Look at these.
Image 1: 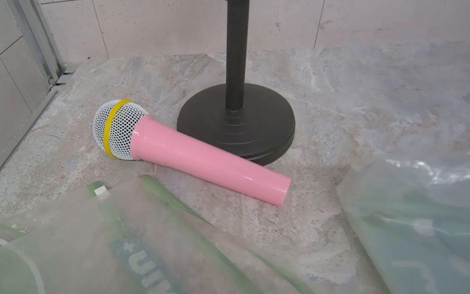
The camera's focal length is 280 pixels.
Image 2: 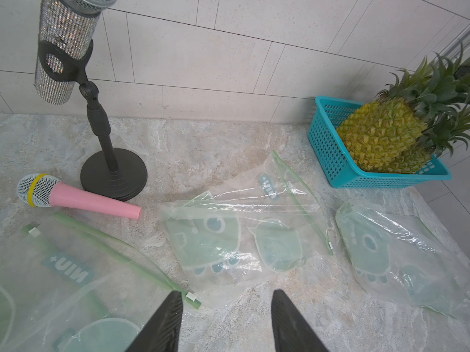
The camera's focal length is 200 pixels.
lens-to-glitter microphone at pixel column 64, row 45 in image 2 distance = 19.2 cm
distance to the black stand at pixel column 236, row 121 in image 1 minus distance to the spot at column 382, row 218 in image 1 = 5.0 cm
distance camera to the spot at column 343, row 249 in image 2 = 43.7 cm
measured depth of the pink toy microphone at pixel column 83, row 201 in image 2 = 30.3 cm
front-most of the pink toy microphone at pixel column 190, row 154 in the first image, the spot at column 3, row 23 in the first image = the pink toy microphone at pixel column 190, row 154 in the first image
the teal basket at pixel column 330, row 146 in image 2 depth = 51.3 cm
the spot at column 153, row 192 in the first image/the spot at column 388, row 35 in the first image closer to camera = the spot at column 153, row 192 in the first image
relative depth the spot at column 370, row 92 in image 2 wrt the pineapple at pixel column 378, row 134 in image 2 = 16.0 cm
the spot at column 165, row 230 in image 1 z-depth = 19.4 cm
